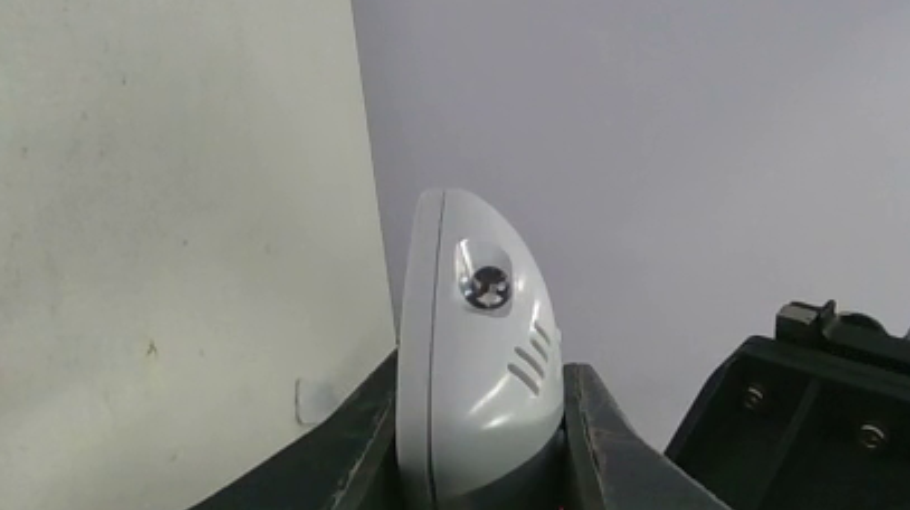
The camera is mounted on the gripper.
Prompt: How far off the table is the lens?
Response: 19.9 cm

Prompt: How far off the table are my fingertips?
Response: 17.8 cm

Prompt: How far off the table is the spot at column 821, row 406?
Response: 24.5 cm

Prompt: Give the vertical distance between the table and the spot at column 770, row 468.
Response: 23.1 cm

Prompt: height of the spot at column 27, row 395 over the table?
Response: 0.0 cm

